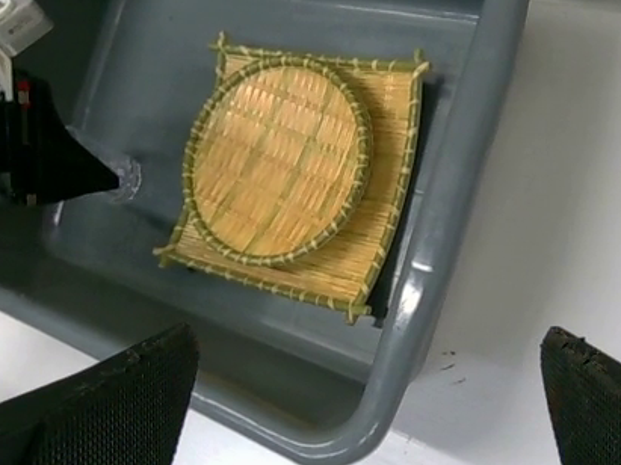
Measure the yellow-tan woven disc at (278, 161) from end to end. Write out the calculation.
Physical span ≈ 17.3 cm
Opposite edges: (234, 260), (322, 66)
Span in pixels = √((322 − 234)² + (260 − 66)²) = 213 px
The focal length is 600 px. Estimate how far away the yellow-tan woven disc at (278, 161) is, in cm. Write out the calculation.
Depth = focal length × physical span / span in pixels = 600 × 17.3 / 213 = 48.7 cm
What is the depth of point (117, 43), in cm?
62.4
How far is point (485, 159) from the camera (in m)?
0.325
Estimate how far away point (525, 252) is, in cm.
45.0
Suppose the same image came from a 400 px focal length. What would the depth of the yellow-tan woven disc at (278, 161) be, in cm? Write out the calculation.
Depth = focal length × physical span / span in pixels = 400 × 17.3 / 213 = 32.5 cm
